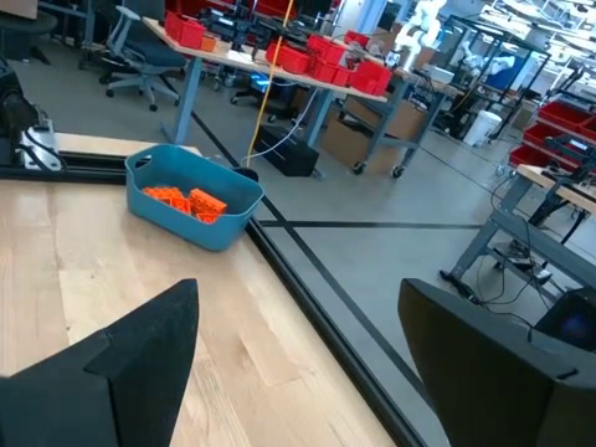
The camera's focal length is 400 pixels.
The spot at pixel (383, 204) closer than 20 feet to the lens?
yes
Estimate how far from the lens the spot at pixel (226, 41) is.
~8.4 feet
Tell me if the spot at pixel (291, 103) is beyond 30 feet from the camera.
no
